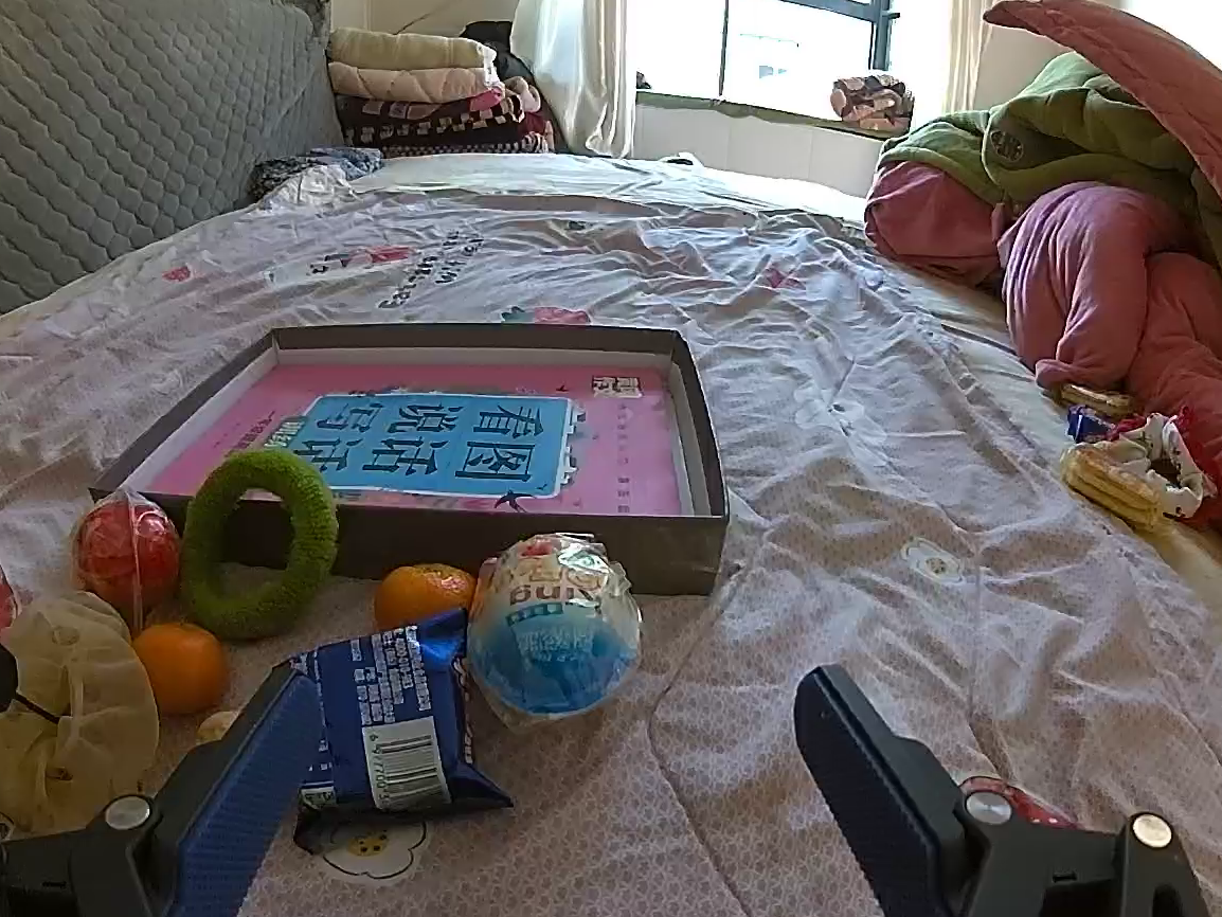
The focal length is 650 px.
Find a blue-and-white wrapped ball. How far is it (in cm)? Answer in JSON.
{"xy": [554, 627], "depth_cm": 17.9}
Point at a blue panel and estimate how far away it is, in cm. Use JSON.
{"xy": [453, 449], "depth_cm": 34.8}
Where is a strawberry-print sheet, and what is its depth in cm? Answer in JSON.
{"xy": [834, 496], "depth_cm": 31.9}
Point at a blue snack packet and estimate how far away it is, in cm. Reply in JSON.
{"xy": [388, 727], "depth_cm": 17.6}
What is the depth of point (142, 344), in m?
0.46
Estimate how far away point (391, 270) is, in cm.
61.4
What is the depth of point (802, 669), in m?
0.23
